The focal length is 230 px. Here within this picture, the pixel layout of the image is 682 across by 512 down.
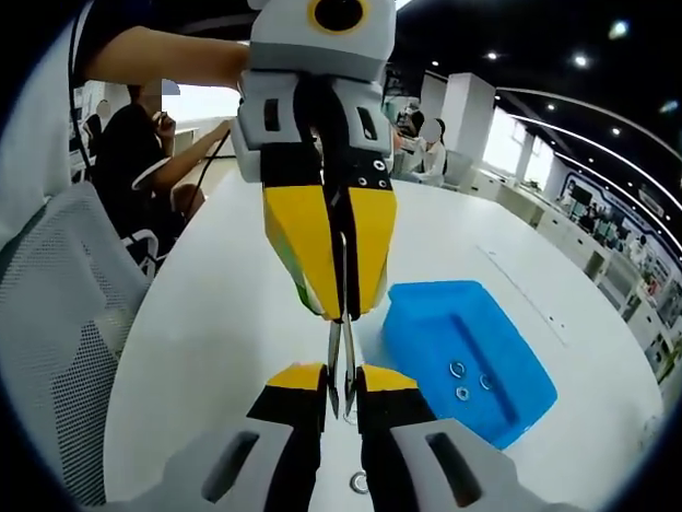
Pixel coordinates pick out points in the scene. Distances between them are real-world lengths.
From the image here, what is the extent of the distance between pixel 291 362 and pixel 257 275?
0.124m

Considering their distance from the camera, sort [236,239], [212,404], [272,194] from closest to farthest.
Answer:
1. [272,194]
2. [212,404]
3. [236,239]

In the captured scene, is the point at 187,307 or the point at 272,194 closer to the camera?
the point at 272,194

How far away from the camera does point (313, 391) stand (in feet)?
0.247

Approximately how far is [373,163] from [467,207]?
0.772 metres

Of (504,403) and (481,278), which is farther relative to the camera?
(481,278)

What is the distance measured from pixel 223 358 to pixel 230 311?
56 millimetres

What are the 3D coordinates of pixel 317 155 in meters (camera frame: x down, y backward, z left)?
(-0.039, -0.085, 0.009)

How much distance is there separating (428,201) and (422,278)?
41.6 centimetres

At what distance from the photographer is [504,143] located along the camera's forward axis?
3.908m

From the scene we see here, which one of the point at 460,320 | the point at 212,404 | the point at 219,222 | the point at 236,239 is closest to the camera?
the point at 212,404

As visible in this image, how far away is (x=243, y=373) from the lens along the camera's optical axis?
159mm

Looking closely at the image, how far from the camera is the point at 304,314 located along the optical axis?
227 mm

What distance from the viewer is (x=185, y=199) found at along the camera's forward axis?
0.767 metres

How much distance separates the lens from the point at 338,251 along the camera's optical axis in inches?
3.31

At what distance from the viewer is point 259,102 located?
8.5cm

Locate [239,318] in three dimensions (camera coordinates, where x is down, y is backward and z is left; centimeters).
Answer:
(6.1, -20.6, 9.9)

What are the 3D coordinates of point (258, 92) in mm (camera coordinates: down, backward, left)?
(-79, -86, 40)

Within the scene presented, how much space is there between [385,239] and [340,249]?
1.7 cm

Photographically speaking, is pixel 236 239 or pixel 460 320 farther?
pixel 236 239

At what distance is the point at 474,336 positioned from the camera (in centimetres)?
22.0

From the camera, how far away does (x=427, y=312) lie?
234mm

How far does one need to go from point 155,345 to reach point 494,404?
32.7 centimetres
